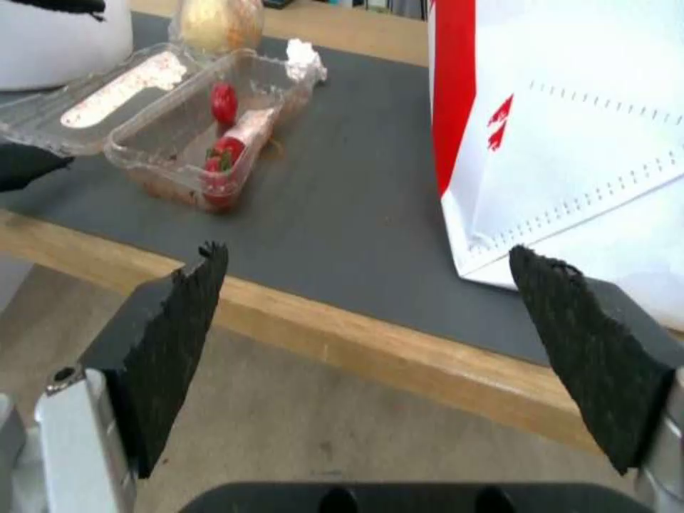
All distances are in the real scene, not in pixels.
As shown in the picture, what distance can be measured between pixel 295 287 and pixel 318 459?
0.724 meters

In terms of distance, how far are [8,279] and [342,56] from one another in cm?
126.7

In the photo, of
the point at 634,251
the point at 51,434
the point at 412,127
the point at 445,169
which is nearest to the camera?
the point at 51,434

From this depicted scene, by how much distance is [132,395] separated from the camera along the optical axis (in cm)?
7.5

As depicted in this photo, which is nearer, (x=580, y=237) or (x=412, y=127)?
(x=580, y=237)

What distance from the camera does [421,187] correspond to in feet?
0.982

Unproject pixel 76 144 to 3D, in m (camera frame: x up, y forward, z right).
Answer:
(0.065, 0.262, -0.205)

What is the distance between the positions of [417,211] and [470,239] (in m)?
0.064

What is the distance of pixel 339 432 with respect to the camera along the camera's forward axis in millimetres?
893

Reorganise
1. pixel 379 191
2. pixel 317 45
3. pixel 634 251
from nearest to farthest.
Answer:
pixel 634 251 < pixel 379 191 < pixel 317 45

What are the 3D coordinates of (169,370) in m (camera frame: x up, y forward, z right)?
(-0.022, 0.089, -0.045)

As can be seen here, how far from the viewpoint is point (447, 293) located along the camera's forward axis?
22.5cm

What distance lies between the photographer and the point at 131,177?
0.246 meters

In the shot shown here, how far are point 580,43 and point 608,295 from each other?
0.382 ft

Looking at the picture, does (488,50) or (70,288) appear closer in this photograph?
(488,50)

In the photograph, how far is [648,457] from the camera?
0.252ft

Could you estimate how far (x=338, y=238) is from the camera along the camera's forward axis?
0.249 meters

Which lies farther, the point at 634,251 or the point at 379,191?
the point at 379,191

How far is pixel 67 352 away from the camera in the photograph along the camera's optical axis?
1012 mm

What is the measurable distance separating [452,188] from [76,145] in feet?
0.919

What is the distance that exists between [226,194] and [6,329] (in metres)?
1.244

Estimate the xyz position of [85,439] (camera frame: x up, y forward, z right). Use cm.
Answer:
(-2.5, 6.3, -4.8)

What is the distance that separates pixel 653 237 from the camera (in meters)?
0.178
